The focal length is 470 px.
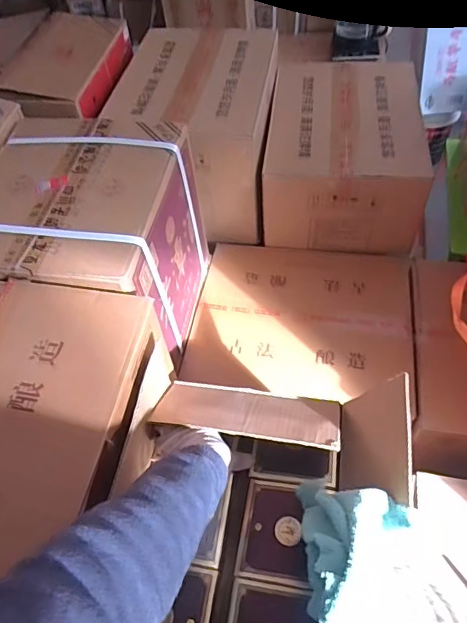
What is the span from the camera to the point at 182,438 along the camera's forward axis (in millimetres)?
531

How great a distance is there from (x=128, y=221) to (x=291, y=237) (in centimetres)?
46.1

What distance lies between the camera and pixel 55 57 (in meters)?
0.992

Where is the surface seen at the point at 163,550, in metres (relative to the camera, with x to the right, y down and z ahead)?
(-0.049, 0.167, 0.330)

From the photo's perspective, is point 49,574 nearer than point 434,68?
Yes

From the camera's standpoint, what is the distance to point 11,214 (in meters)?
0.696

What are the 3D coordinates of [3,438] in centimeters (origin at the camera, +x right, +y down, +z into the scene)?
(-23.2, 12.8, 47.7)

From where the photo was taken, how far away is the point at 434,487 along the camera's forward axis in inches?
28.25

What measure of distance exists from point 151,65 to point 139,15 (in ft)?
4.425

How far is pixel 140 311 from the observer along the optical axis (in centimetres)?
56.3

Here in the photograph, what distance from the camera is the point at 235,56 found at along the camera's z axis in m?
1.053

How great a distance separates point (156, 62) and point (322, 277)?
606 millimetres

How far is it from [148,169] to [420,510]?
65.0cm

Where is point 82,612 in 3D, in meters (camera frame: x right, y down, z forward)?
(-0.079, 0.157, 0.246)

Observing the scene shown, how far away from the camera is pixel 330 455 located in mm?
577

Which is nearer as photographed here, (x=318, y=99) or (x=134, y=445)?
(x=134, y=445)

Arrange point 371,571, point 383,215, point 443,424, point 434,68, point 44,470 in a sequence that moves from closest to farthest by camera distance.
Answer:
1. point 371,571
2. point 44,470
3. point 443,424
4. point 383,215
5. point 434,68

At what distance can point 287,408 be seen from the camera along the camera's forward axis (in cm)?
58.6

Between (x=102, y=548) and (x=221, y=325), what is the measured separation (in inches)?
25.02

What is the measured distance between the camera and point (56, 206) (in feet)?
2.254

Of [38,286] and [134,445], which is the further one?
[38,286]

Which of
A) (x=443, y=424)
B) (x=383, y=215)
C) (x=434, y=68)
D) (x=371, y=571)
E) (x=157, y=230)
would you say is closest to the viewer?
(x=371, y=571)

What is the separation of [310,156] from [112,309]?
56.4 centimetres
